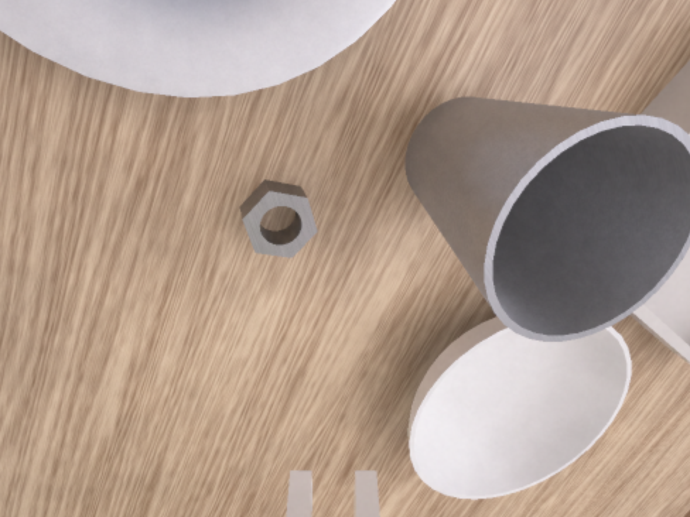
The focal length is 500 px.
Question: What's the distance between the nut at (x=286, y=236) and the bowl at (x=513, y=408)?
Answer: approx 8.9 in

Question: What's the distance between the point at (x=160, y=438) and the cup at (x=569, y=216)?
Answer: approx 10.2 in

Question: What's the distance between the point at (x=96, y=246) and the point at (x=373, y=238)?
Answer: approx 5.5 in

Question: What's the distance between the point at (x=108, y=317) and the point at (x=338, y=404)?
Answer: approx 6.0 in

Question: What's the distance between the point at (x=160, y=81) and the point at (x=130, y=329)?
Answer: approx 5.2 in

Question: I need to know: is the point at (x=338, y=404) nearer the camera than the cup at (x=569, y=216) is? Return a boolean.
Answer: False

